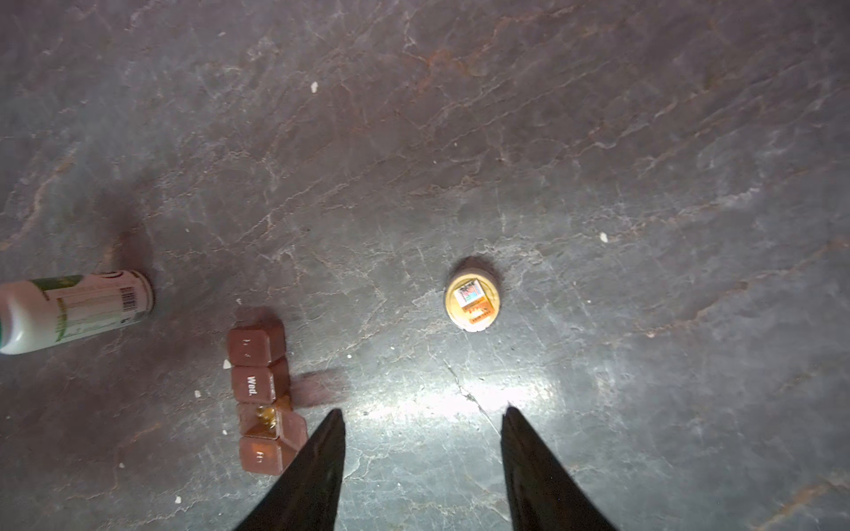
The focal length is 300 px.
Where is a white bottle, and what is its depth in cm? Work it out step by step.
Location: (75, 301)
Opposite edges: (69, 276), (78, 338)
Size in the image = √((78 − 69)² + (338 − 276)²) = 63 px
Actual size ≈ 4.8 cm
Distance from the camera = focal length × actual size / size in the image = 300 × 4.8 / 63 = 22.9 cm
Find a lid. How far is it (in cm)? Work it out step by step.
Location: (473, 303)
Opposite edges: (445, 305), (499, 295)
Size in the image = √((499 − 445)² + (305 − 295)²) = 55 px
Actual size ≈ 3.7 cm
Distance from the camera = focal length × actual size / size in the image = 300 × 3.7 / 55 = 20.2 cm
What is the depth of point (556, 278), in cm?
20.2
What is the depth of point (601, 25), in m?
0.184
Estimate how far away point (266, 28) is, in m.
0.239
